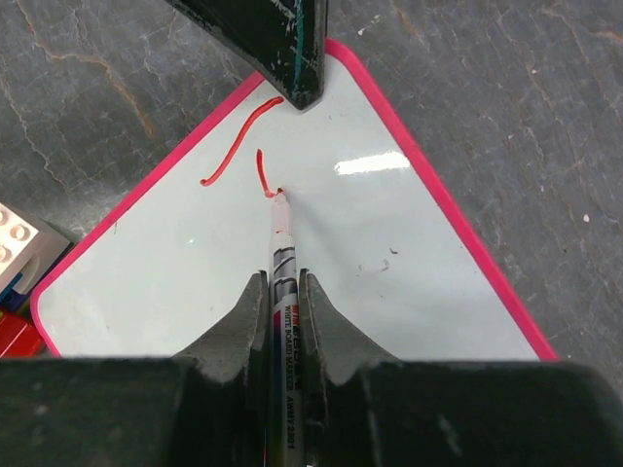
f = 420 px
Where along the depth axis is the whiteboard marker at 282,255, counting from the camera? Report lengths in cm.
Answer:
15.4
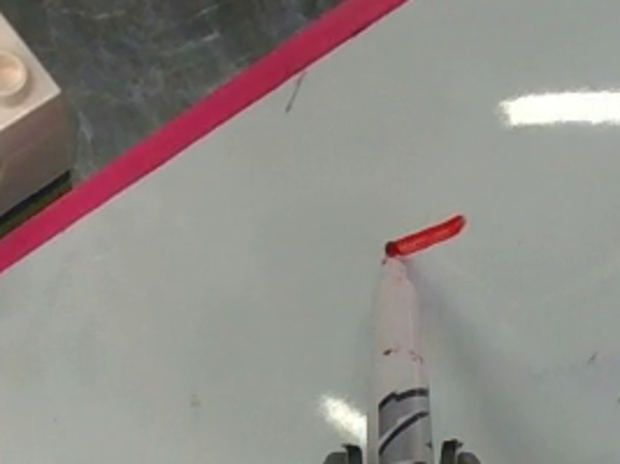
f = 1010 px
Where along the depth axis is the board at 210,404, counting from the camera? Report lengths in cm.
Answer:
21.2
